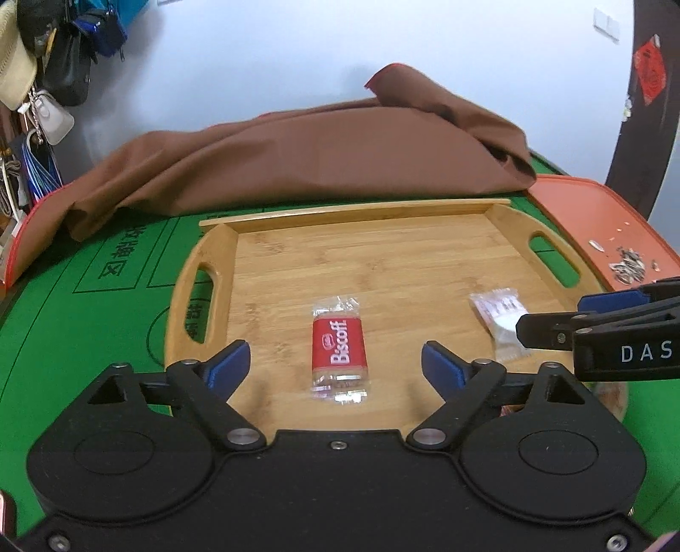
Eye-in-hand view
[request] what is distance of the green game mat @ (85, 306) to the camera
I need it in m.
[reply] 0.25 m
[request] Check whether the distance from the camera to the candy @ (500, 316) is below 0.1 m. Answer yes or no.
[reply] No
